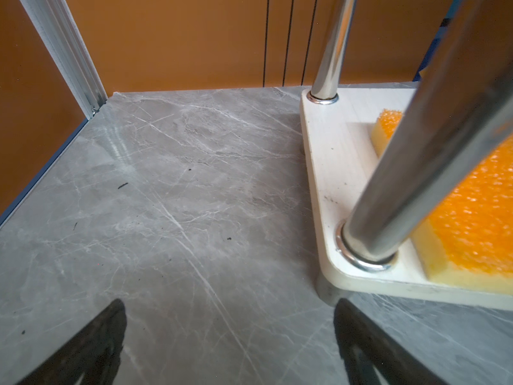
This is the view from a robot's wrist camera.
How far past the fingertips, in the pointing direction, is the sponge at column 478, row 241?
1.0 cm
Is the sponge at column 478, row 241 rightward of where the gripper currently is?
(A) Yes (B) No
A
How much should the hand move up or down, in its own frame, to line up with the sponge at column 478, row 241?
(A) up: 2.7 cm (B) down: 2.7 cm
A
